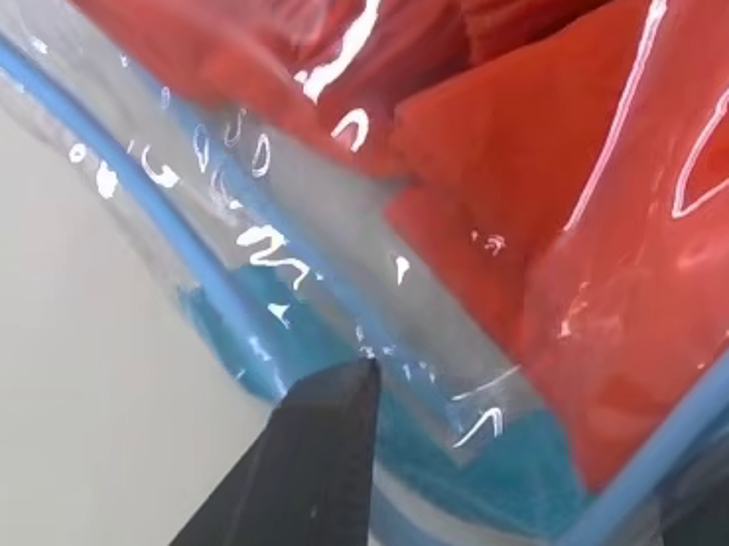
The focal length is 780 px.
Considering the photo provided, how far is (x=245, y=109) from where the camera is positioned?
132mm

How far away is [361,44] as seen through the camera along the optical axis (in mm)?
111

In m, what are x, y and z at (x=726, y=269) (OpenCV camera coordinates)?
(0.033, 0.000, 0.067)

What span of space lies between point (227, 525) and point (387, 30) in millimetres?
69

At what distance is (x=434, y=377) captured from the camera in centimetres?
11.6

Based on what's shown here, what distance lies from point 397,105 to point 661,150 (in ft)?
0.137

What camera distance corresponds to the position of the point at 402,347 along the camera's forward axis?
121 mm

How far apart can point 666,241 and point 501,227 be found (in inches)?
1.10

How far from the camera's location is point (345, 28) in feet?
0.366

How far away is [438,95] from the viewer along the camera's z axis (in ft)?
0.317

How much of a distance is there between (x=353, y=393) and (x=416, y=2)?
5.2 cm

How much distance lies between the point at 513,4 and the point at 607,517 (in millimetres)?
62

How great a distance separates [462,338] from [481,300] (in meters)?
0.013

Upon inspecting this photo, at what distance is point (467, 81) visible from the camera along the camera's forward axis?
96mm

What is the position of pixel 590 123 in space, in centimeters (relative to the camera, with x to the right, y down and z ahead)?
(2.6, -1.7, 8.8)

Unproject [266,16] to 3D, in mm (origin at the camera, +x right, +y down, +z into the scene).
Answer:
(-14, -38, 120)

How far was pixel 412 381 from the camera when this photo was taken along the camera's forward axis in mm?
117

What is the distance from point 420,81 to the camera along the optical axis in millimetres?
109
